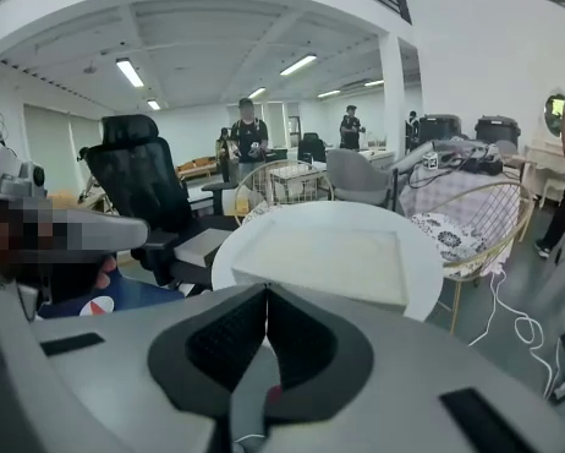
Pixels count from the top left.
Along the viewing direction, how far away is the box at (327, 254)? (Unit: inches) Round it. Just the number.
11
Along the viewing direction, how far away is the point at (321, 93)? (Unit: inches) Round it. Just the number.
183
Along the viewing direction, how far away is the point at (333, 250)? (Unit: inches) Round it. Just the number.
11
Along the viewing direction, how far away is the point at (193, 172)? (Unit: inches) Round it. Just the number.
213
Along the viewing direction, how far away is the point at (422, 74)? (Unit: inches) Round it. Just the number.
85
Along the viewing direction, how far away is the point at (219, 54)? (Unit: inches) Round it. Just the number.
94
